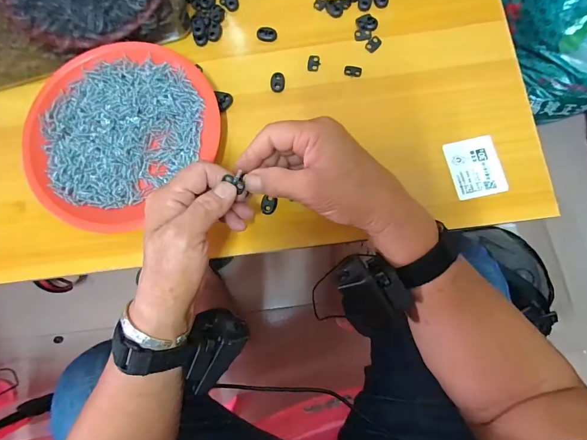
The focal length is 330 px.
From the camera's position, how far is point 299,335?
2.666 ft

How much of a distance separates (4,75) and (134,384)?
1.136 feet

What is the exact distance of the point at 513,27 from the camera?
73.3cm

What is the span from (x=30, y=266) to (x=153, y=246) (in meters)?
0.210

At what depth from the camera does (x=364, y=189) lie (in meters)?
0.232

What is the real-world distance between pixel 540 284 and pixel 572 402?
0.626 meters

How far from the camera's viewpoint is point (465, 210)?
33.0 cm

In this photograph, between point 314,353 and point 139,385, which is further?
point 314,353

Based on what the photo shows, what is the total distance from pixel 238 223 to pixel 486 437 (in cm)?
26.8

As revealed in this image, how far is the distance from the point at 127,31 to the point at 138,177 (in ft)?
0.512

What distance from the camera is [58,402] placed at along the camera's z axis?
13.19 inches

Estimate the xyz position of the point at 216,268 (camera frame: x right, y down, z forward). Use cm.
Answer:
(-18.9, 11.7, 80.4)

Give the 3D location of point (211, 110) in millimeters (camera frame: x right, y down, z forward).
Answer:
(-82, -110, 327)

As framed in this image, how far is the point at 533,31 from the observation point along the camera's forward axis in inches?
27.68

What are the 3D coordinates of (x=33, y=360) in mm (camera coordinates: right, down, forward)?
(-628, 339, 786)

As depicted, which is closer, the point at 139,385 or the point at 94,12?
the point at 139,385

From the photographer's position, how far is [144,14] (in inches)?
13.38

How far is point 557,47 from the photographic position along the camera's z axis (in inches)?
27.09

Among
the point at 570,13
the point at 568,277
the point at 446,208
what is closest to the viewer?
the point at 446,208

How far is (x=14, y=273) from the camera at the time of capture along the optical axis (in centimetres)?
33.5

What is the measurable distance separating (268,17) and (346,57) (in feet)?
0.337

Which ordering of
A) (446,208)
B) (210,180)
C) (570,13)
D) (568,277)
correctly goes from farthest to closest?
(568,277)
(570,13)
(446,208)
(210,180)
